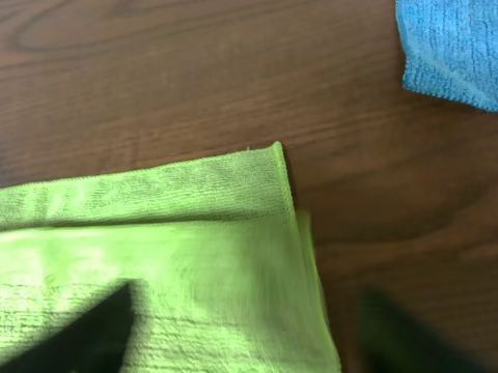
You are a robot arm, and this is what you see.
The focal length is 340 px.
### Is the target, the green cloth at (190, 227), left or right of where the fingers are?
left

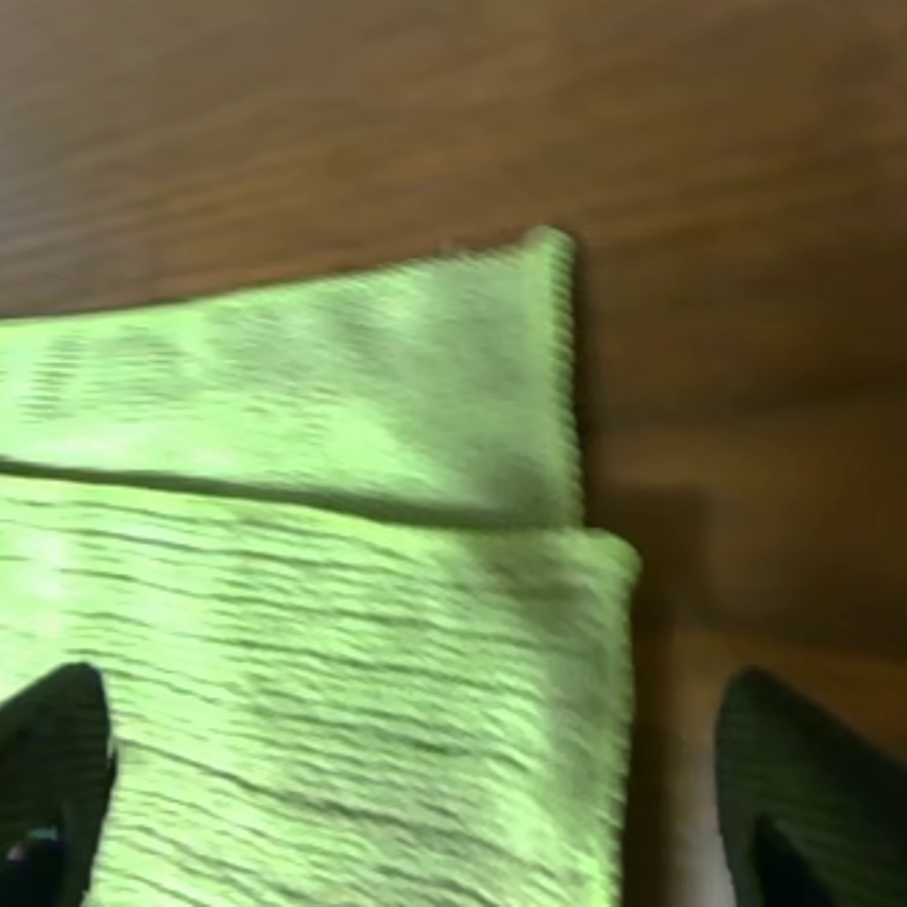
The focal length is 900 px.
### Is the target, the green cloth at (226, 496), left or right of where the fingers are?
left

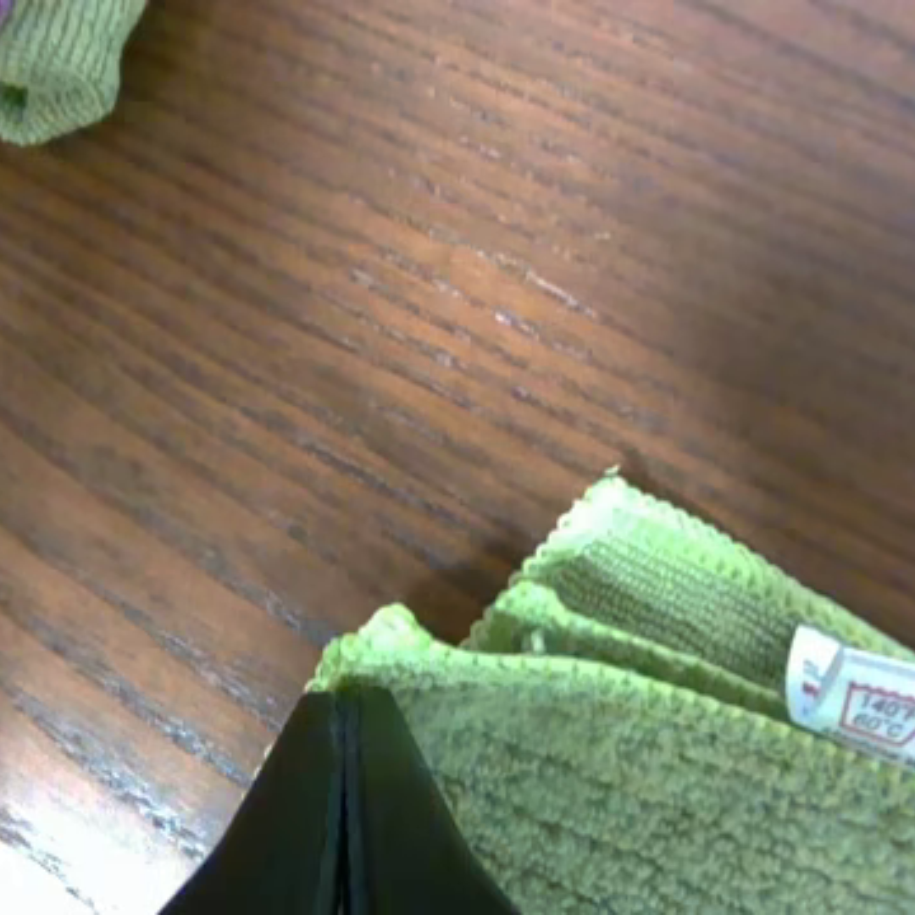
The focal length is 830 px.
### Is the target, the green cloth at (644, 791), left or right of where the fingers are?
right

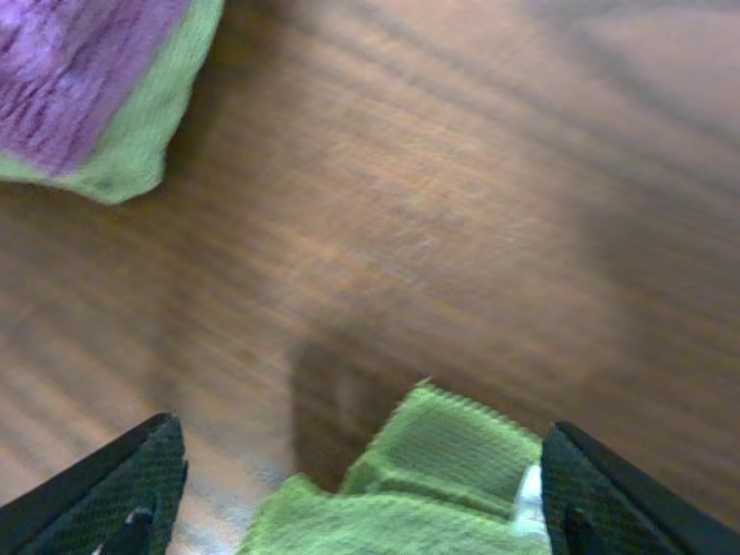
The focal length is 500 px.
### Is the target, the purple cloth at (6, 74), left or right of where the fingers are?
left

